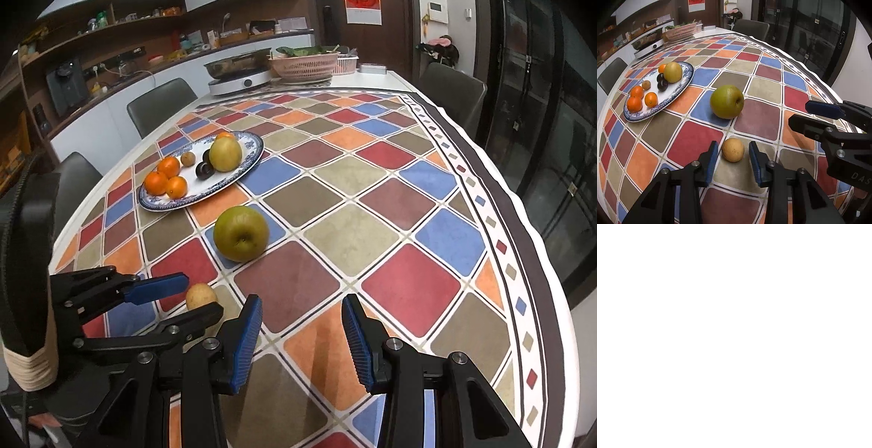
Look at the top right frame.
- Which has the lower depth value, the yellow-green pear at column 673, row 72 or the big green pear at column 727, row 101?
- The big green pear is closest.
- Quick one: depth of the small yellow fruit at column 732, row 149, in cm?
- I'd say 11.2 centimeters.
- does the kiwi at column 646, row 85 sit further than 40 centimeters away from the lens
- No.
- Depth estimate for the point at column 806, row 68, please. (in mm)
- The camera is 291 millimeters from the point at column 806, row 68.
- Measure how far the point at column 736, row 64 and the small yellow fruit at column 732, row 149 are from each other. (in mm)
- roughly 231 millimeters
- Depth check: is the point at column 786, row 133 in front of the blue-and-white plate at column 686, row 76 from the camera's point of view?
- Yes.
